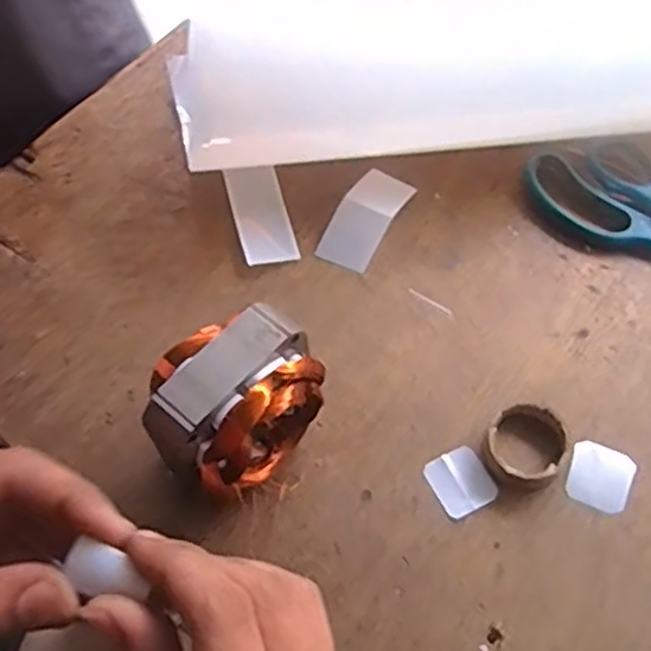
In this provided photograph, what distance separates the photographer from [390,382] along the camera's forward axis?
40.9 cm

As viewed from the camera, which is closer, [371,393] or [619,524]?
[619,524]

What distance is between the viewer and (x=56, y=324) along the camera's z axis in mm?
438

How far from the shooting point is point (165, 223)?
0.47 meters

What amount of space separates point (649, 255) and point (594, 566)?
0.19 m

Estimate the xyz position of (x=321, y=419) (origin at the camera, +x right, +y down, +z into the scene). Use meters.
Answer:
(-0.001, 0.050, 0.399)

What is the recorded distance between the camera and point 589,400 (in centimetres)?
39.6

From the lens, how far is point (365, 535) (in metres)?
0.37

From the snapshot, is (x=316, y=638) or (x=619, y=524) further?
(x=619, y=524)

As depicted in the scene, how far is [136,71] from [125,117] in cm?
4.7

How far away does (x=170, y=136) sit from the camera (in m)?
0.50

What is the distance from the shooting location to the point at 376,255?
447 millimetres

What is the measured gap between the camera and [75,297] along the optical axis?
0.45 meters

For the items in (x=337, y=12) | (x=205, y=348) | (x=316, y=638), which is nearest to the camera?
(x=316, y=638)

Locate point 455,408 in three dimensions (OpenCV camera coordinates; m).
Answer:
(0.071, 0.044, 0.399)

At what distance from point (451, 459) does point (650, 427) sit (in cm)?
10.9

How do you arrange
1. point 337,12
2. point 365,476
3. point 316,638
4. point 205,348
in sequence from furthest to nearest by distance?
point 337,12, point 365,476, point 205,348, point 316,638

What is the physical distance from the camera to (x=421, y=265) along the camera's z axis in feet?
1.46

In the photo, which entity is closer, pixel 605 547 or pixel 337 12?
pixel 605 547

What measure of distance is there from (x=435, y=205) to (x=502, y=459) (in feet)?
0.57

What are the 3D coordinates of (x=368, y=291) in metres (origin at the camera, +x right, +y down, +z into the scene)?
(0.026, -0.021, 0.439)

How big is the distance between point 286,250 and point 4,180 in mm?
194

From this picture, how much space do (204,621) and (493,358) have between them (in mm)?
232
